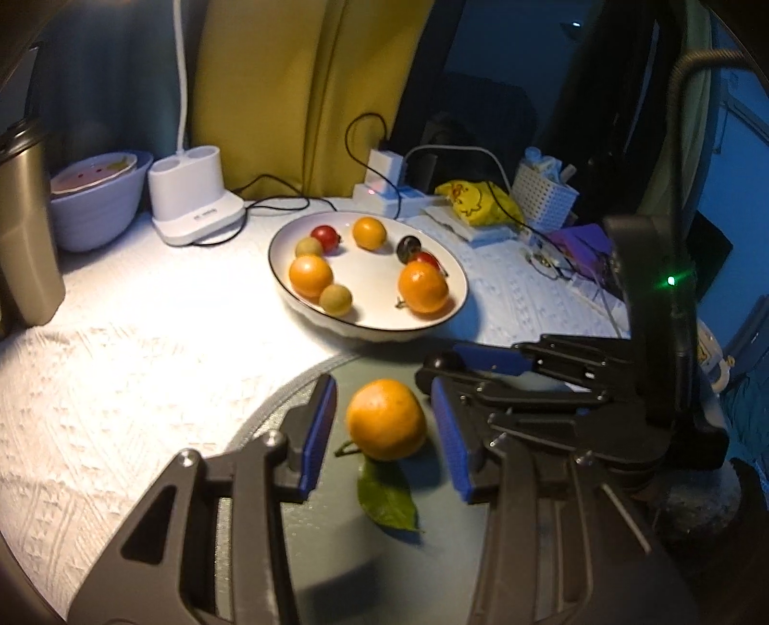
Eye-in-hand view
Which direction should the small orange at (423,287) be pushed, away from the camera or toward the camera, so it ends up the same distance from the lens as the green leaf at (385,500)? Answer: toward the camera
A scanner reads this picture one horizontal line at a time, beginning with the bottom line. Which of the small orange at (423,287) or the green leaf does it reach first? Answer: the green leaf
